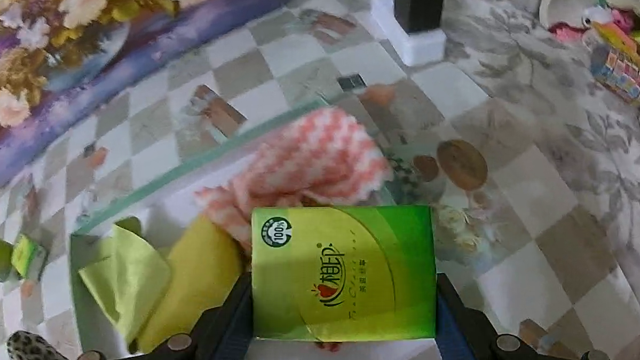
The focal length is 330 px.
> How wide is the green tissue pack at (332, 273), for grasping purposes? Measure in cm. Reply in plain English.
About 6.2 centimetres.
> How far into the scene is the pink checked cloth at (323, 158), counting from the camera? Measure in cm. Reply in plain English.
Somewhere near 25.0 centimetres.
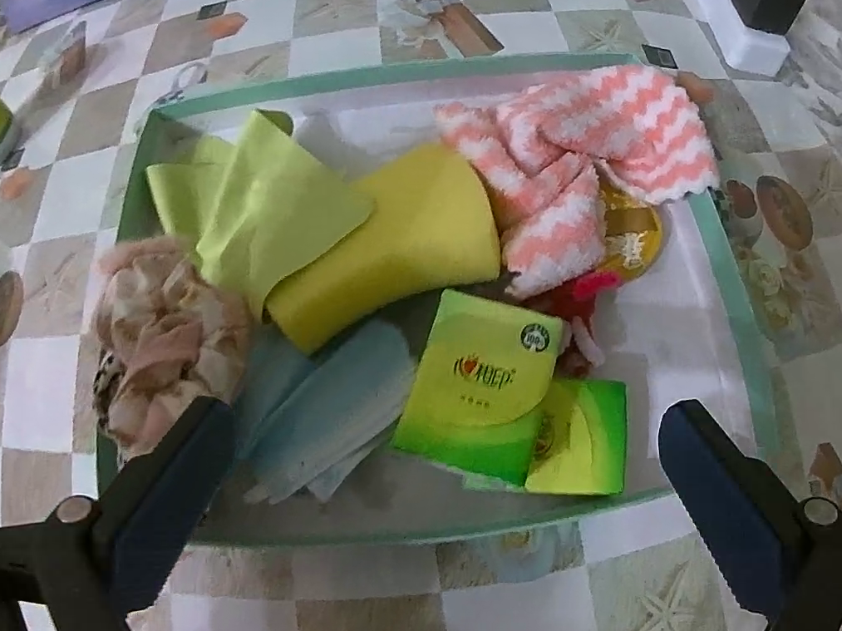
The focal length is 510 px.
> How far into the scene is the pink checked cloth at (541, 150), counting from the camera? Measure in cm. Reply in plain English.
Somewhere near 21.2 centimetres.
